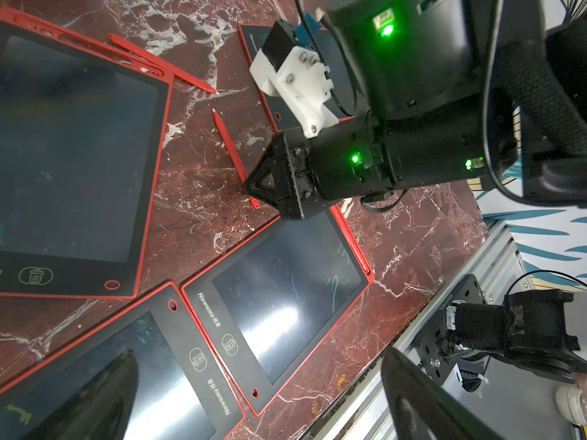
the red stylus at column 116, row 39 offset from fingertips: Left: 0.144 m, up: 0.128 m, forward: 0.238 m.
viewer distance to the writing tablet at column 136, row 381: 0.096 m.
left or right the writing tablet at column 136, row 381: Left.
